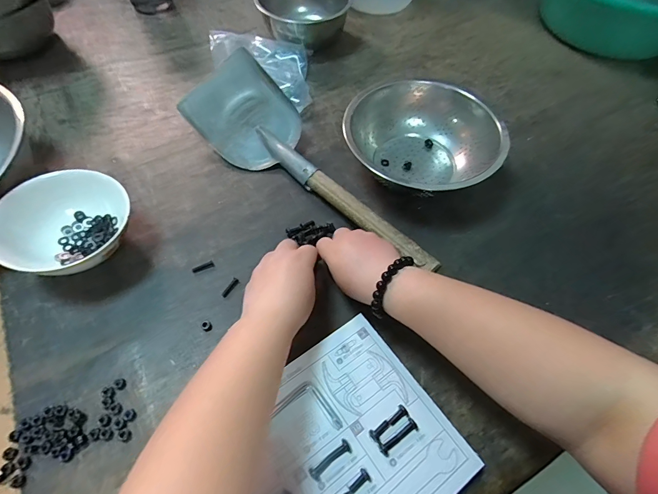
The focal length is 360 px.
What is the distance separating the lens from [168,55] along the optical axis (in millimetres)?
649

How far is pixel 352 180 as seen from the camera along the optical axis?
509mm

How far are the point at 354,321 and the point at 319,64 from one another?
1.617 ft

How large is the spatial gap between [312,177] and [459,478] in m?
0.359

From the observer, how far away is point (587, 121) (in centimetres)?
59.7

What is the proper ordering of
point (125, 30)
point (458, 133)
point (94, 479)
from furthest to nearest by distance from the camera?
1. point (125, 30)
2. point (458, 133)
3. point (94, 479)

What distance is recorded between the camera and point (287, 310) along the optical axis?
30.7cm

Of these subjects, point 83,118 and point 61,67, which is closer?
point 83,118

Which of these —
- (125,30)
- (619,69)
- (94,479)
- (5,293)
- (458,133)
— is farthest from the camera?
(125,30)

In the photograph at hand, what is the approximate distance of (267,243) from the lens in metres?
0.445

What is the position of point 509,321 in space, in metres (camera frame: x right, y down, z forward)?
(0.142, 0.058, 0.281)

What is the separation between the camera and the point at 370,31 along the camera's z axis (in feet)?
2.320

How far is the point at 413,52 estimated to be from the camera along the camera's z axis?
2.301 feet

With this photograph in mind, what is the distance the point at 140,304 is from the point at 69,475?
16.1 centimetres

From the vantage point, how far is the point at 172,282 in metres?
0.414

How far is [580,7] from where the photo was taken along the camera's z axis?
0.638 meters

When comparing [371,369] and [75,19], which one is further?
[75,19]

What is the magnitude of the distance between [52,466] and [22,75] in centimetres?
62.6

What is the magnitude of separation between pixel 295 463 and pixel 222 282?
0.205 meters

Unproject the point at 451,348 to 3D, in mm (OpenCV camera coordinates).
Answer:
(102, 85, 298)

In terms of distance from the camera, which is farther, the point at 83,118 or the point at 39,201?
the point at 83,118

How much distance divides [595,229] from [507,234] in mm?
124

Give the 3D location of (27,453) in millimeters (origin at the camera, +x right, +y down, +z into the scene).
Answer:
(-270, 184, 320)
